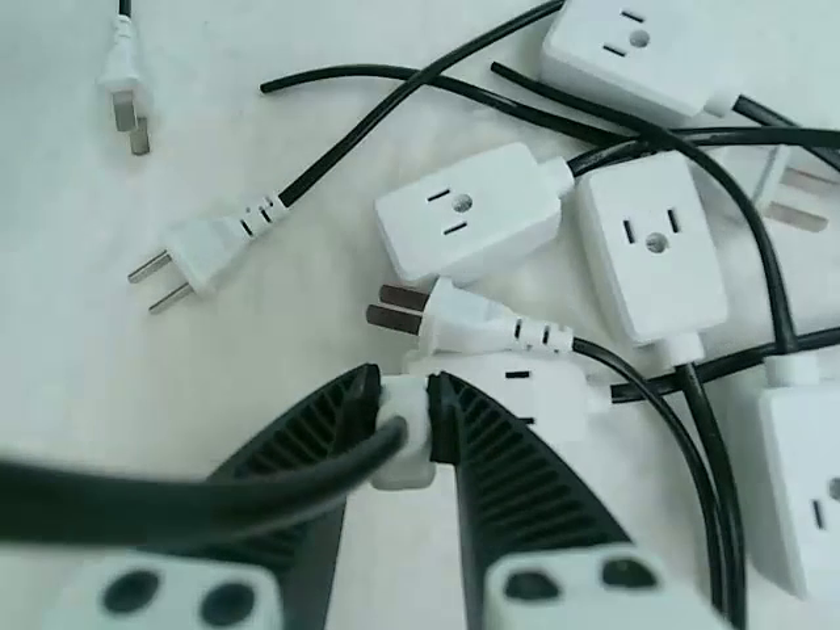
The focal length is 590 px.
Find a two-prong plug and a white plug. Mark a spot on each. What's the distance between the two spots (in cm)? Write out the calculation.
Two-prong plug: at (453, 320), depth: about 15.7 cm
White plug: at (465, 222), depth: about 16.7 cm
Gap across the image: about 2.8 cm
Depth gap = 16.7 - 15.7 = 1.0 cm
Straight-line distance = sqrt(gap across the image^2 + depth gap^2) = sqrt(2.8^2 + 1.0^2) = 3.0 cm
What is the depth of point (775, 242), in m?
0.177
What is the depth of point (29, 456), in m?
0.188
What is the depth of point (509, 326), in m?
0.158
